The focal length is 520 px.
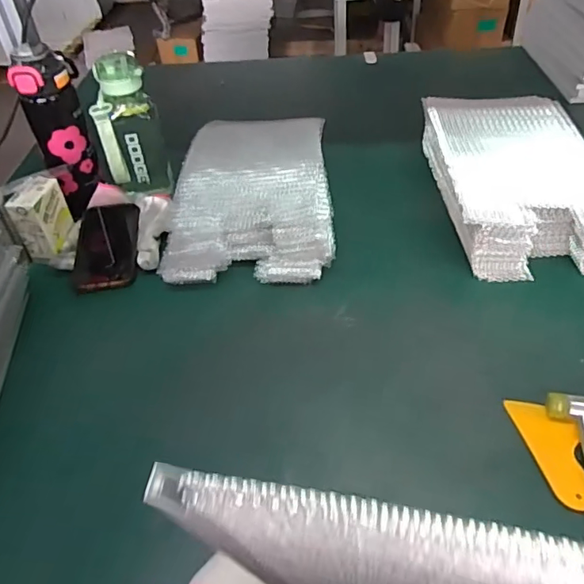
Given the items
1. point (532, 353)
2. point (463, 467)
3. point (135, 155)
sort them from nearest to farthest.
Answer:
point (463, 467) → point (532, 353) → point (135, 155)

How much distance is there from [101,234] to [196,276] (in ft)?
0.973

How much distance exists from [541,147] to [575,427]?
1.387 ft

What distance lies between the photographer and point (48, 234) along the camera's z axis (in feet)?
2.302

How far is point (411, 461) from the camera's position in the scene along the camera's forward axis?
0.534 metres

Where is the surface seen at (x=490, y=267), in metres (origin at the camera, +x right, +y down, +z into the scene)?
(0.255, -0.036, 0.661)

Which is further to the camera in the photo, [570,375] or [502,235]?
[502,235]

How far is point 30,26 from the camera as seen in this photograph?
72.2 cm

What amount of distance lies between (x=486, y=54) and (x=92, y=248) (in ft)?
3.218

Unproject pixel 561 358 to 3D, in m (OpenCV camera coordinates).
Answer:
(0.296, 0.069, 0.579)

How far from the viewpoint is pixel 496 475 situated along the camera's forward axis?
20.37 inches

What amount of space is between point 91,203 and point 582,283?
27.70 inches

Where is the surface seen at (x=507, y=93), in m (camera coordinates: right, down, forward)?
(0.505, -0.470, 1.158)

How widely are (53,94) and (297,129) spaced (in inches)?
14.04

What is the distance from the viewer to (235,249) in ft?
2.250

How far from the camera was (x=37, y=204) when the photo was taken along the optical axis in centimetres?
67.5

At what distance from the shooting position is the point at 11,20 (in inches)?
27.29

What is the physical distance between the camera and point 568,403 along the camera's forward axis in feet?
1.724

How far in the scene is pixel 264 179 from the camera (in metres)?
0.701

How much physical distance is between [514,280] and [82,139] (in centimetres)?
63.0

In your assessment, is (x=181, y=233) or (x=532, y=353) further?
(x=181, y=233)

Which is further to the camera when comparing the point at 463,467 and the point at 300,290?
the point at 300,290

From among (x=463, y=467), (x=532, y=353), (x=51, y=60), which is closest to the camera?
(x=463, y=467)
